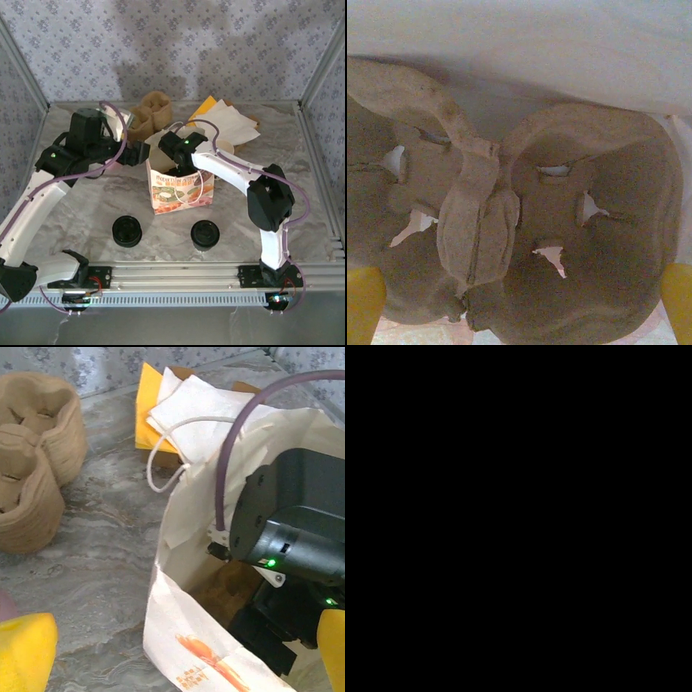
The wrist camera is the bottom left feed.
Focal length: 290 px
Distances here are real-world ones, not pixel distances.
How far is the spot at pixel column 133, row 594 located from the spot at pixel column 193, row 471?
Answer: 26.2 cm
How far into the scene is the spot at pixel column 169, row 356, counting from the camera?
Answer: 63.1 cm
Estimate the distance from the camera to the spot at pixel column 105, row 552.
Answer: 42.5 cm
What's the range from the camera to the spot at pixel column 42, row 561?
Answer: 40.6 cm
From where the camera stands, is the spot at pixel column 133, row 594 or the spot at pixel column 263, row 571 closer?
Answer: The spot at pixel column 263, row 571
